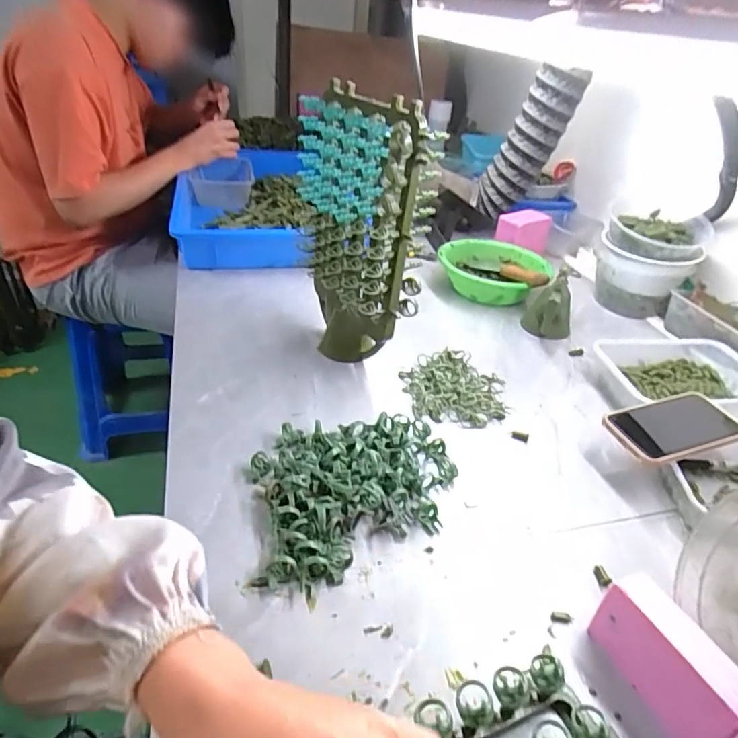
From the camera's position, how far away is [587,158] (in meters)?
1.157

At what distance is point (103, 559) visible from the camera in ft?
0.880

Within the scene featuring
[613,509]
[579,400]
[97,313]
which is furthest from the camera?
[97,313]

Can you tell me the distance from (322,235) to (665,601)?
0.548 meters

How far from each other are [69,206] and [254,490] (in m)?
0.854

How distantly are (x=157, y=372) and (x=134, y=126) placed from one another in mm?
874

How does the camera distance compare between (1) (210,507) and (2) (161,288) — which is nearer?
(1) (210,507)

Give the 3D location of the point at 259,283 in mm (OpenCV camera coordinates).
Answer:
(-194, -151, 918)

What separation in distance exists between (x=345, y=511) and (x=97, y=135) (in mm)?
1002

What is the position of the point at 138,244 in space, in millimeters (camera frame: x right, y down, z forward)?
(-544, -294, 1229)

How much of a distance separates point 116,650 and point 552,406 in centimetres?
59.4

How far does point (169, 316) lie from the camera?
3.722ft

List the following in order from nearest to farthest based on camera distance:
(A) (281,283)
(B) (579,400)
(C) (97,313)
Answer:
(B) (579,400) < (A) (281,283) < (C) (97,313)

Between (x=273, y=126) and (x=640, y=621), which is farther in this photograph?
(x=273, y=126)

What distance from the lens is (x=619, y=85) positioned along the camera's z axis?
938 mm

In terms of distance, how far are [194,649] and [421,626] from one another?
237 millimetres

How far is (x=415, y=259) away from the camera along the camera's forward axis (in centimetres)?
106.4

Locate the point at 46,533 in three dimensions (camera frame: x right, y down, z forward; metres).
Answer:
(-0.173, 0.088, 0.279)

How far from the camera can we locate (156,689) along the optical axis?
0.231 meters

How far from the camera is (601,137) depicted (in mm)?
1085

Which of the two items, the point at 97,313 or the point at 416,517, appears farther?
the point at 97,313

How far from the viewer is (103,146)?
110.6 cm

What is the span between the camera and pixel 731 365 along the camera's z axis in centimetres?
76.4
